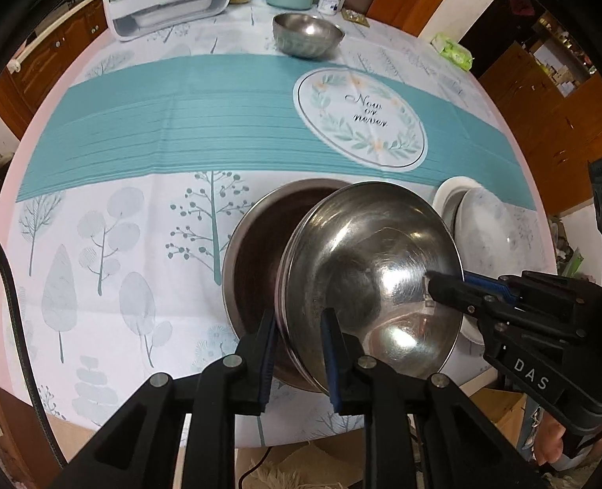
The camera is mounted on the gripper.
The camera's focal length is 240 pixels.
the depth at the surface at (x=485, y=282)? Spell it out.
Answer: Twelve centimetres
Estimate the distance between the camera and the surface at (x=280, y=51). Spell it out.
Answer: Thirty centimetres
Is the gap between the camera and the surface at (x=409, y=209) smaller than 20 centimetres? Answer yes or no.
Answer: Yes
